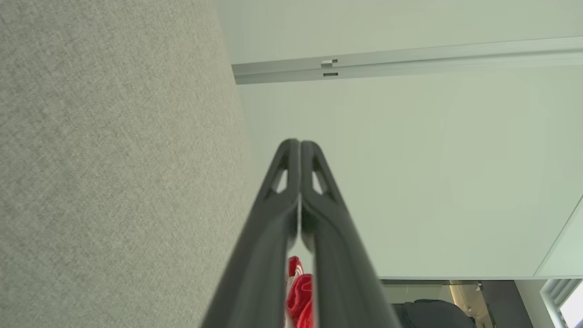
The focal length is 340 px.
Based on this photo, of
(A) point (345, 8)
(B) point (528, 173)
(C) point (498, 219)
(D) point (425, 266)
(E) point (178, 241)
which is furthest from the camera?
(D) point (425, 266)

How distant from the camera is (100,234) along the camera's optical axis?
18.0cm

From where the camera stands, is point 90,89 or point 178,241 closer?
point 90,89

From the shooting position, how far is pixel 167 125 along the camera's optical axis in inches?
9.44

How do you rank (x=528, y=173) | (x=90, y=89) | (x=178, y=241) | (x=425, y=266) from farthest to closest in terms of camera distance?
(x=425, y=266)
(x=528, y=173)
(x=178, y=241)
(x=90, y=89)

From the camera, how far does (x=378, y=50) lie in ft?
2.294

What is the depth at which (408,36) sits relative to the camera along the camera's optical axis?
670 mm

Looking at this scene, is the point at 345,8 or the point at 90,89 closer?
the point at 90,89

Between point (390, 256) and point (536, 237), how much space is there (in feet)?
1.553

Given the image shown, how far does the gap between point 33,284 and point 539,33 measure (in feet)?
2.820

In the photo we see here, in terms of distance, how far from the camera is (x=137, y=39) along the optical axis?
8.05 inches

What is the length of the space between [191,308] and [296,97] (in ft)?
1.977

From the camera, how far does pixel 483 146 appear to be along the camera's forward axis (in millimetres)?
876

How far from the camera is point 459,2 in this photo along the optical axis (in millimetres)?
615

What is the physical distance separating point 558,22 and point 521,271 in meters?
0.958

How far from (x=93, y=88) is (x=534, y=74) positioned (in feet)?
2.829

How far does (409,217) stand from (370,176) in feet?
0.796

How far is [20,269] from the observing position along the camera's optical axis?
0.137 metres

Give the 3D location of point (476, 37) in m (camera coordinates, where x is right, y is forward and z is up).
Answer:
(0.383, 0.664, 0.261)

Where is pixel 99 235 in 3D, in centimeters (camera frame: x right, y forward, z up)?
(-10.2, 17.9, -3.8)

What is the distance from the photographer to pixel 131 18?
197mm

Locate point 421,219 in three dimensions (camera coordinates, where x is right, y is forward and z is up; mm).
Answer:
(424, 1106, -179)

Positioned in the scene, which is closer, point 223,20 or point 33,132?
point 33,132
